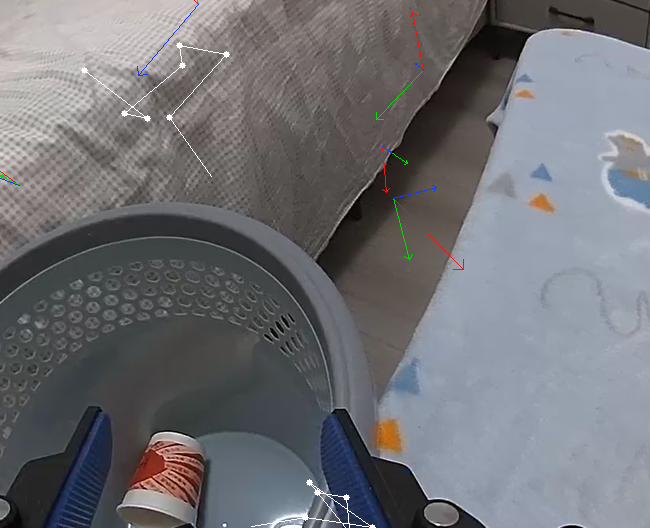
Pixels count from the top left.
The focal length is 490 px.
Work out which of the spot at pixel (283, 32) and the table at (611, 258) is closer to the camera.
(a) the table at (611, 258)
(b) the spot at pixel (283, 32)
(a) the table at (611, 258)
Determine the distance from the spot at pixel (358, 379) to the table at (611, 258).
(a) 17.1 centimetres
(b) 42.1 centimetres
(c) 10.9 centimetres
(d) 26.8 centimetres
(a) 17.1 centimetres
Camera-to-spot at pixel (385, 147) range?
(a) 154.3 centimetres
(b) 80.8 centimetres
(b) 80.8 centimetres
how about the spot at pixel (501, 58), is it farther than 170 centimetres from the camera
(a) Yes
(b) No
(b) No
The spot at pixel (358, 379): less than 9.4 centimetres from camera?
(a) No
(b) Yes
(a) No
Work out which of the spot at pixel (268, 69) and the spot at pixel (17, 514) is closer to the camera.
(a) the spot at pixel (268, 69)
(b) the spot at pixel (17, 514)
(b) the spot at pixel (17, 514)
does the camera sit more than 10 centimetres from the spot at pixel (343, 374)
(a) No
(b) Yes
(b) Yes
